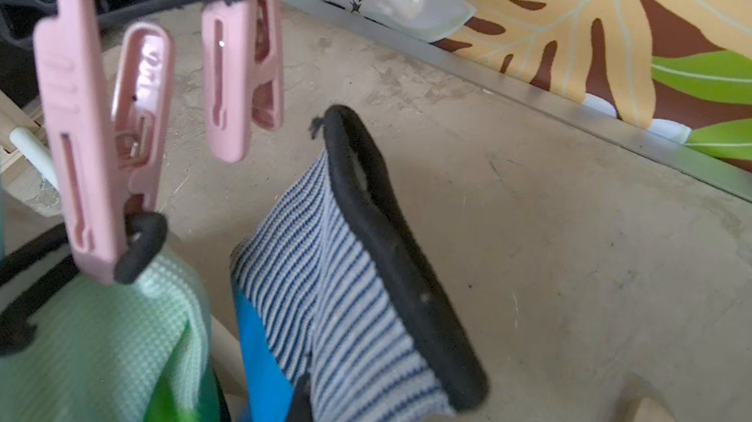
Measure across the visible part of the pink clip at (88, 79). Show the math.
Real span ≈ 2.7 cm
Edge pixels: (39, 88), (172, 65)
Span in the image = √((172 − 39)² + (88 − 65)²) = 135 px
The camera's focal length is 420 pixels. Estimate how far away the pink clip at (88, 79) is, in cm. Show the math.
Depth = focal length × real span / span in the image = 420 × 2.7 / 135 = 8.4 cm
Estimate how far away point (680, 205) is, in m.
0.26
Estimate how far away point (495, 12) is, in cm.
31.6
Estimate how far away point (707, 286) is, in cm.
23.0
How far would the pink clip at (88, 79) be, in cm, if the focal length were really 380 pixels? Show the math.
Depth = focal length × real span / span in the image = 380 × 2.7 / 135 = 7.6 cm
